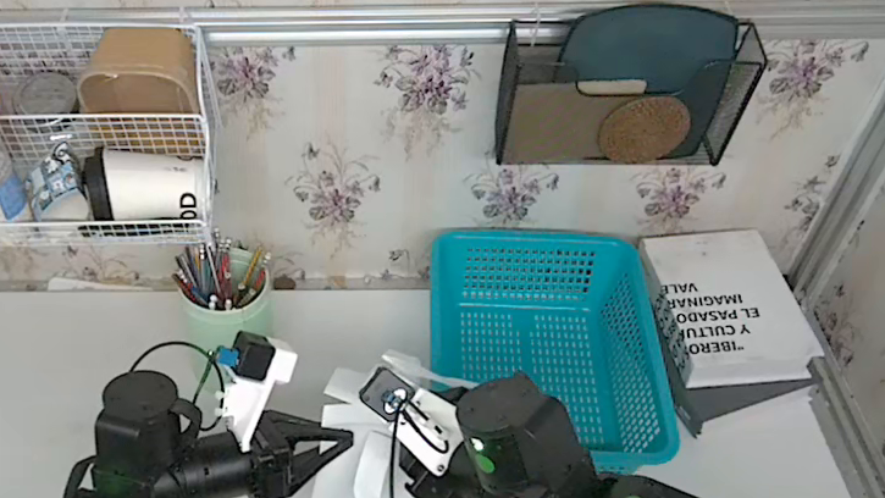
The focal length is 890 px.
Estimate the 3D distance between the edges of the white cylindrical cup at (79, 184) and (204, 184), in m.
0.128
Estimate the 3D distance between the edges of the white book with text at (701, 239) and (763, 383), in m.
0.206
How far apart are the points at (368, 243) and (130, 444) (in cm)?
64.0
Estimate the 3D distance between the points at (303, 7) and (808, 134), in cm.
63.9
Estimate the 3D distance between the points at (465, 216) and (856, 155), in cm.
48.9
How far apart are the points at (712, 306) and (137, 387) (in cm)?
73.9
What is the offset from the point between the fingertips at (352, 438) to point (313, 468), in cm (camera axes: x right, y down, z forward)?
-3.4, 2.4, -1.7
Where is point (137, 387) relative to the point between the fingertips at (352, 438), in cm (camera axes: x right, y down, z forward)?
-16.5, -4.9, -11.3
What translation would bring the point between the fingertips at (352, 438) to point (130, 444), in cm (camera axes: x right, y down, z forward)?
-16.3, -0.7, -14.2
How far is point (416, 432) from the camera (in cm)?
63.1
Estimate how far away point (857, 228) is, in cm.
116.3
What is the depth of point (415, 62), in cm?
104.5
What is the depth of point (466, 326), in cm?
119.5
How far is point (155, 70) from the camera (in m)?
0.889
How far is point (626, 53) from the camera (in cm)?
95.5
